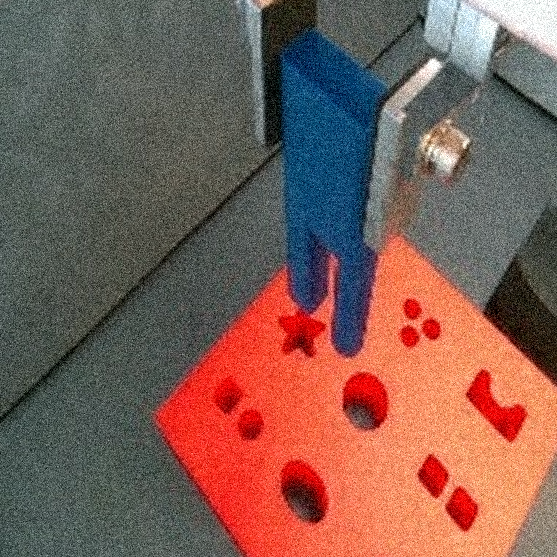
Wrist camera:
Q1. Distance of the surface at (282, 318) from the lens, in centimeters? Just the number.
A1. 38.3

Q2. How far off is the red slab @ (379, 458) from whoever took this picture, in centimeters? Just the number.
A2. 33.4

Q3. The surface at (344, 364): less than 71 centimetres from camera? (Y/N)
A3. Y.

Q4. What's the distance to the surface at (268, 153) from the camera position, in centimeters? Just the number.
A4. 50.9

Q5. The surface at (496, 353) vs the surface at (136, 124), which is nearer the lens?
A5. surface at (496, 353)

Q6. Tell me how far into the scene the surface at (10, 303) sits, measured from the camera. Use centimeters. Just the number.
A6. 38.6

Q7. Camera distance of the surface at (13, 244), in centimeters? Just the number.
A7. 38.1

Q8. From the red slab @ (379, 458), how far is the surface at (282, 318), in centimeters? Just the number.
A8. 11.3

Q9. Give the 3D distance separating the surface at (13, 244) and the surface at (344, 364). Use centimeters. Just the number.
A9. 27.8

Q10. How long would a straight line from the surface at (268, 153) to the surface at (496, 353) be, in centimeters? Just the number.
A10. 28.1

